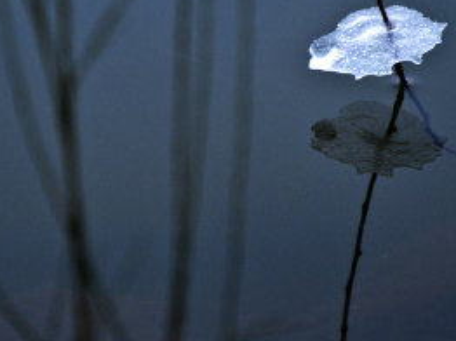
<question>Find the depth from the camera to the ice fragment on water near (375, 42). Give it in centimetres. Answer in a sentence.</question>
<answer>From where the picture was taken, the ice fragment on water near (375, 42) is about 71.3 cm away.</answer>
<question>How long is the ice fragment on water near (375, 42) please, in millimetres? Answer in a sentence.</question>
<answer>Based on the photo, the length of the ice fragment on water near (375, 42) is estimated at 75 mm.</answer>
